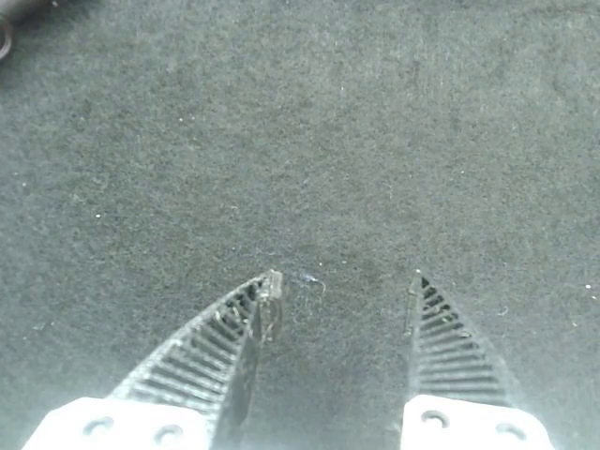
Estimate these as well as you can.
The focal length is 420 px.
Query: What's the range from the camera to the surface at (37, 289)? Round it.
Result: 16 centimeters from the camera.
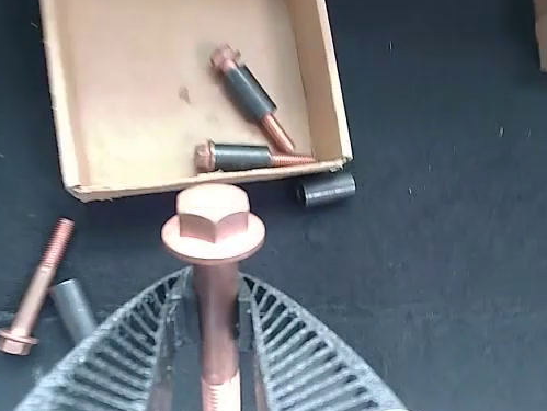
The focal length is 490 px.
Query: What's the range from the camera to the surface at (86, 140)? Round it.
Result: 32 centimeters from the camera.
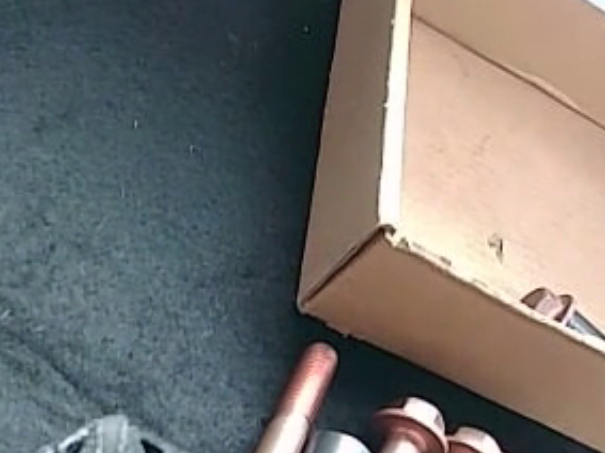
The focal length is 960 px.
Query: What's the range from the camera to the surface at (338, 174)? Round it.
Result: 35 centimeters from the camera.
